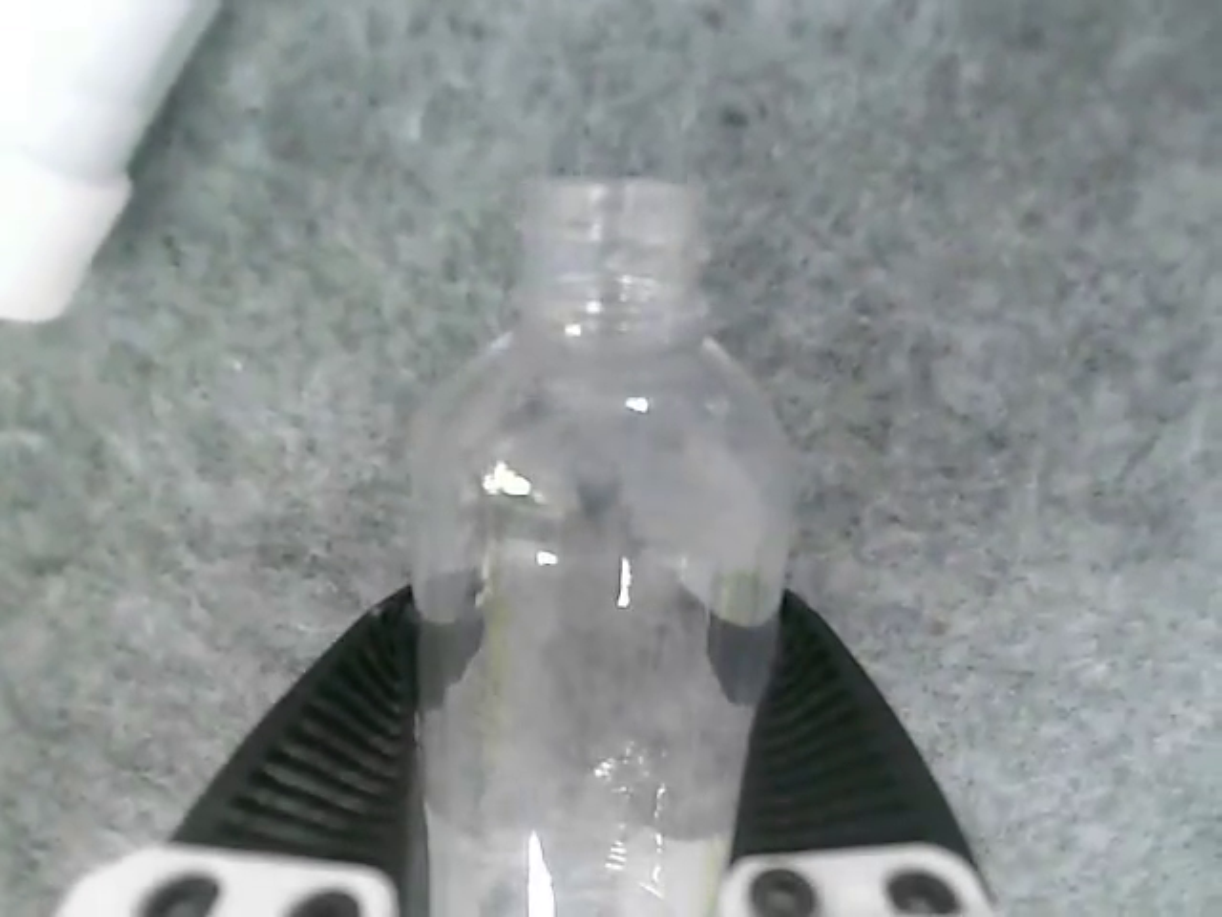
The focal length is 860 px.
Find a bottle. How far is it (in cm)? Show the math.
Position in the image: (600, 467)
Edges: (413, 548), (787, 548)
Apparent size = 787 − 413 = 374 px
Physical size ≈ 5.2 cm
Depth = focal length × physical size ÷ apparent size = 860 × 5.2 ÷ 374 = 12.0 cm
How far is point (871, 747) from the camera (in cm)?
9.4
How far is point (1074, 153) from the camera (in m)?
0.109
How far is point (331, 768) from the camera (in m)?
0.091
